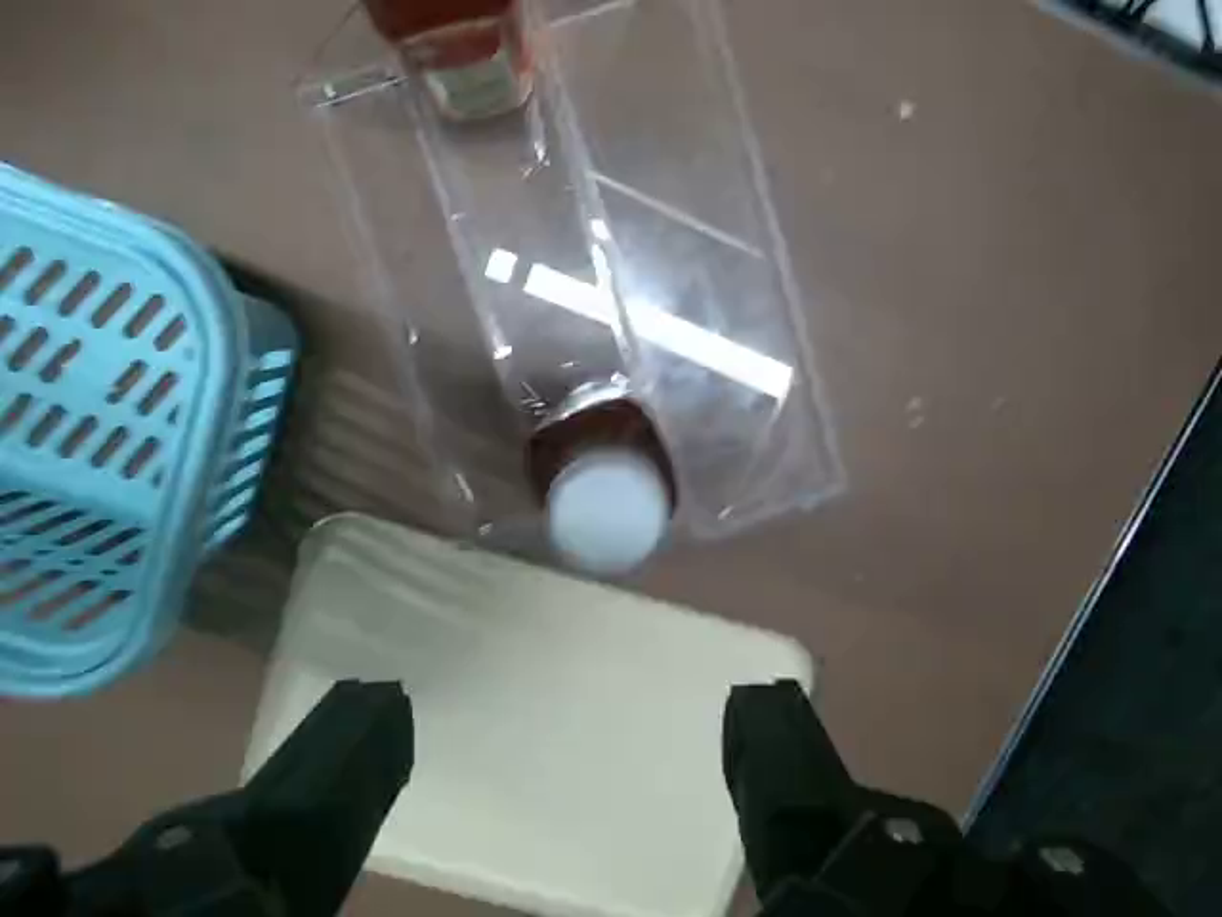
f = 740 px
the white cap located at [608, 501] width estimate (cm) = 4.0
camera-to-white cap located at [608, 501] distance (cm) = 24.2
